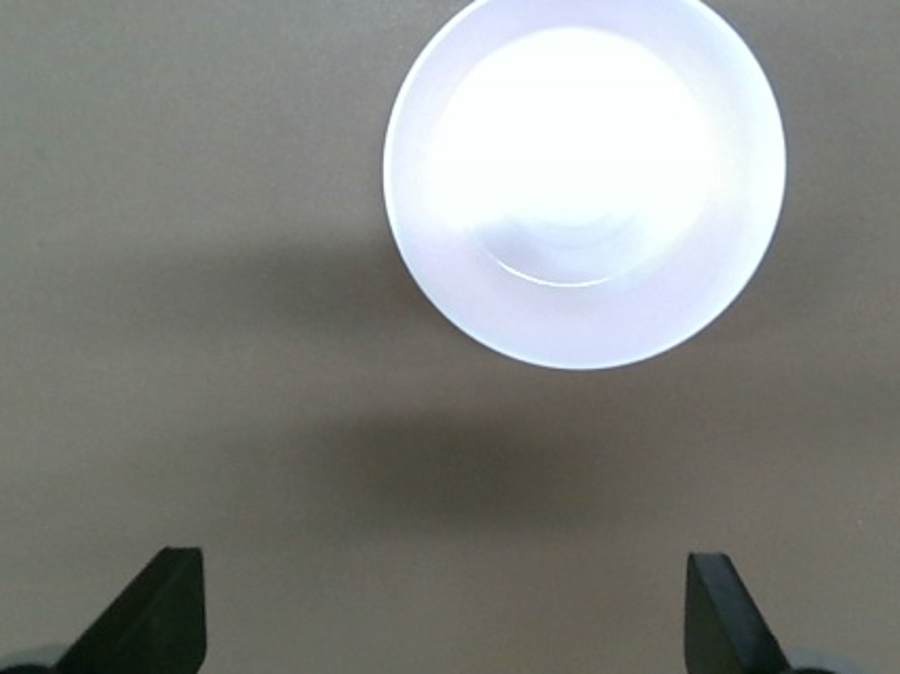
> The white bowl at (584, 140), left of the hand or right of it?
Right
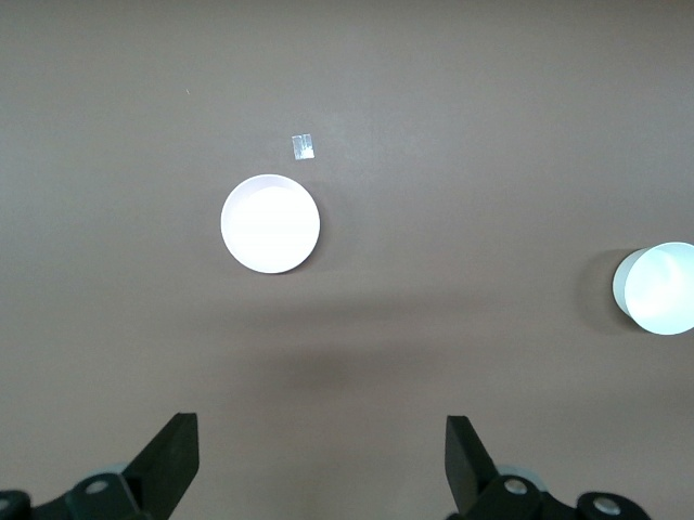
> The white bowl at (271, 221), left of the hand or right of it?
Left
